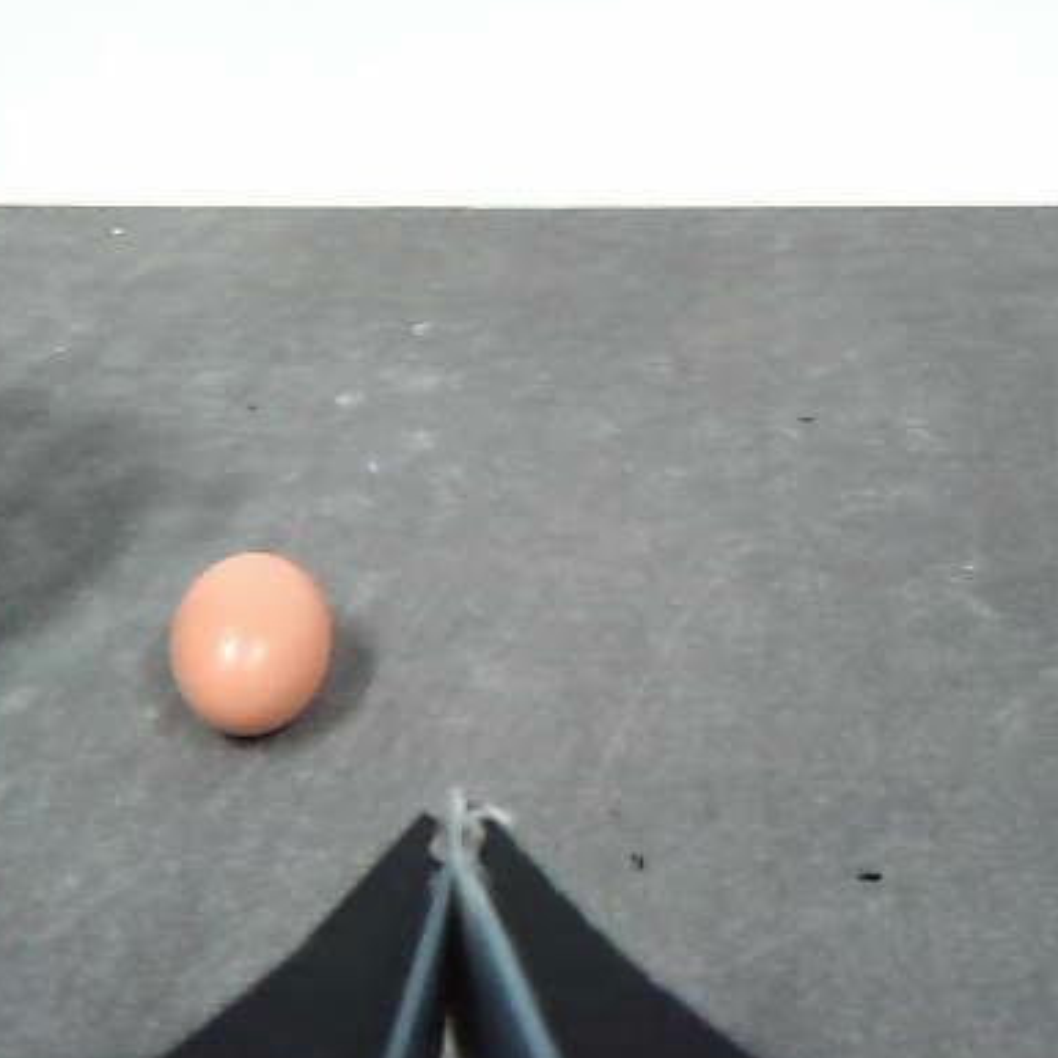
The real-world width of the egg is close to 1.7 inches.
